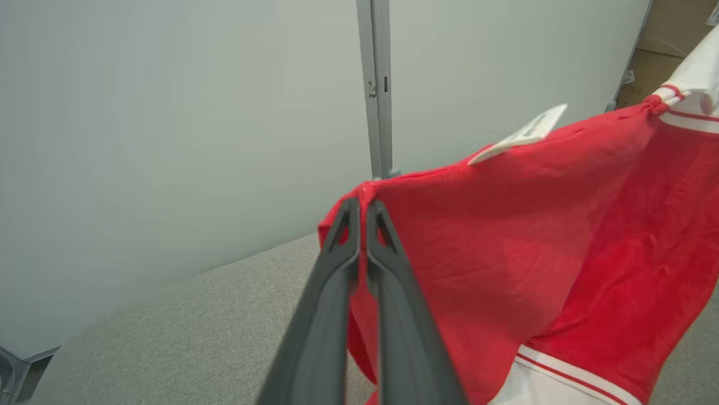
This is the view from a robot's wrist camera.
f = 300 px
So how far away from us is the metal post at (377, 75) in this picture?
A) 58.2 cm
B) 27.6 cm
A
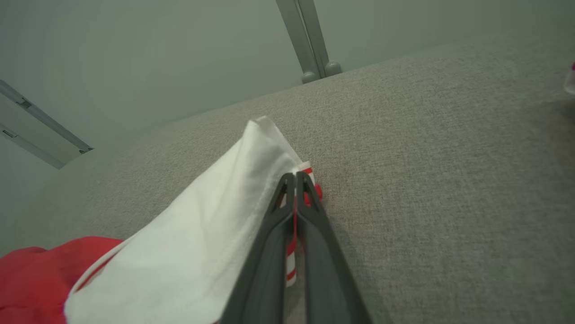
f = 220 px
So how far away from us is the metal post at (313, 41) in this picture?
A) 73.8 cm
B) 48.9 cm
B
